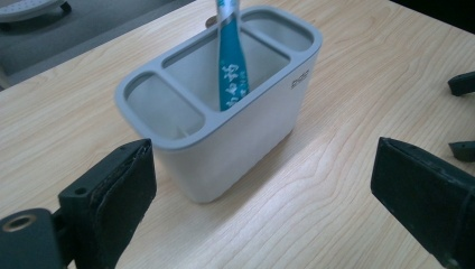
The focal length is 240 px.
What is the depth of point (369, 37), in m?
0.36
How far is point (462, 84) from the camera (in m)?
0.28
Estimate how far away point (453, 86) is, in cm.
28.6
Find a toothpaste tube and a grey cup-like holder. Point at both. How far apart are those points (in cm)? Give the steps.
Toothpaste tube: at (233, 73), depth ≈ 17.9 cm
Grey cup-like holder: at (212, 142), depth ≈ 14.7 cm
Gap in the image plane ≈ 5.1 cm
Depth gap = 17.9 - 14.7 = 3.2 cm
Straight-line distance = sqrt(gap in the image plane^2 + depth gap^2) = sqrt(5.1^2 + 3.2^2) = 6.0 cm
